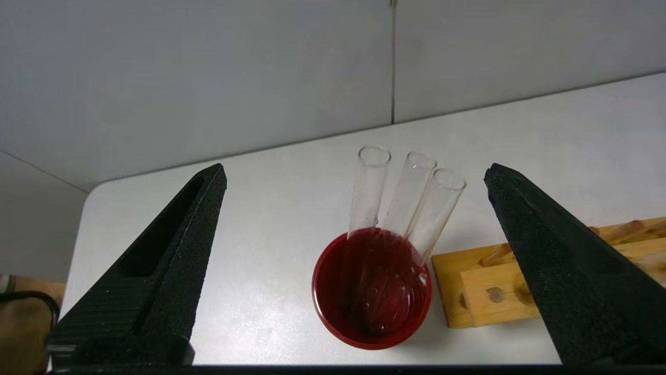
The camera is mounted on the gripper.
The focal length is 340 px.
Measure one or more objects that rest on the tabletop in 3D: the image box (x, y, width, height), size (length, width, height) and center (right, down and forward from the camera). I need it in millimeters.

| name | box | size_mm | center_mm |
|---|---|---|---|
| red cup | [312, 228, 120, 121] | [80, 79, 90] | [33, 86, 274] |

